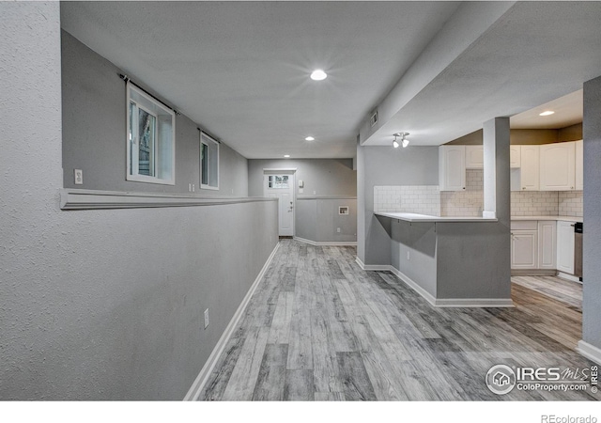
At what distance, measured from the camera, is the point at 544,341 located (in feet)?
8.30

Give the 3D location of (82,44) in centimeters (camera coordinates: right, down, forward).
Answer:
(-169, -129, 233)

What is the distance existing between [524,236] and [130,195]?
5.35 metres

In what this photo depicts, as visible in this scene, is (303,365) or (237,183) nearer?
(303,365)

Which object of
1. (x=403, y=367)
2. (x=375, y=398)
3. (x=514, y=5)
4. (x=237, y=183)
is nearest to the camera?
(x=514, y=5)

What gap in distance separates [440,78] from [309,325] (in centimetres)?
238

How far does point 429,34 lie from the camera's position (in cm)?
211

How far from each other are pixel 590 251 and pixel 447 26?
2.00 m

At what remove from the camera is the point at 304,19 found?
1936 mm

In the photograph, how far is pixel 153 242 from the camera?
4.42ft

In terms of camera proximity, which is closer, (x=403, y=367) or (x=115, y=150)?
(x=403, y=367)

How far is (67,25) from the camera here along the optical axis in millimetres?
2100

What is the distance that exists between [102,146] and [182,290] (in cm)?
175

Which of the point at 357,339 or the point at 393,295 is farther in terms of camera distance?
the point at 393,295

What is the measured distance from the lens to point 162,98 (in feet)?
11.8

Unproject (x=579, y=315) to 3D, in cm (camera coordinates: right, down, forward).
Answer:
(287, 106, 309)

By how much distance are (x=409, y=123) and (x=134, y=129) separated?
3.16 m

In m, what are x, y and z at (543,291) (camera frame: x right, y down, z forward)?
(3.15, 1.04, 3.90)

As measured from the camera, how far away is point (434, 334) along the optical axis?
2.69 metres

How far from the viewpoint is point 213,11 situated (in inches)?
73.4

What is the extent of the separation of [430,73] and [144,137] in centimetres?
328

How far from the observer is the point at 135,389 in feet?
3.96

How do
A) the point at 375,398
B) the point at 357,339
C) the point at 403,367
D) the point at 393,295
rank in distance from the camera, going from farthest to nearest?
the point at 393,295
the point at 357,339
the point at 403,367
the point at 375,398
